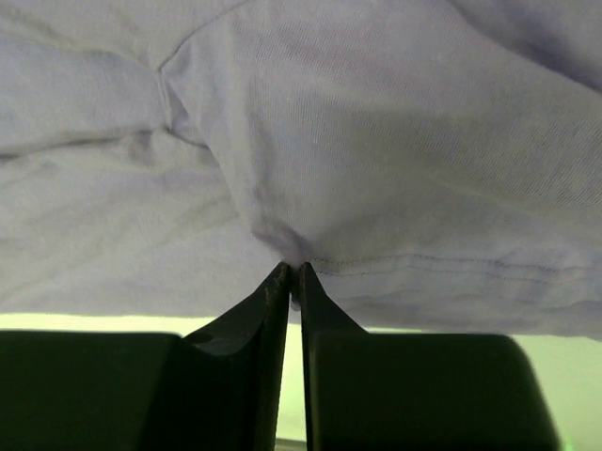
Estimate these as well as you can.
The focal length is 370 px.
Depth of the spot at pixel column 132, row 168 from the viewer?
Its depth is about 5.7 in.
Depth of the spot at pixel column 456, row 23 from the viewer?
Its depth is about 4.0 in.
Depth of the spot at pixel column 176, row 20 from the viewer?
Its depth is about 4.4 in.
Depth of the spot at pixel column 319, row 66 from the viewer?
Its depth is about 4.2 in.
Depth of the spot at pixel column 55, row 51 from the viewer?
Its depth is about 5.0 in.
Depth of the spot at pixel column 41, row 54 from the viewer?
Its depth is about 5.0 in.
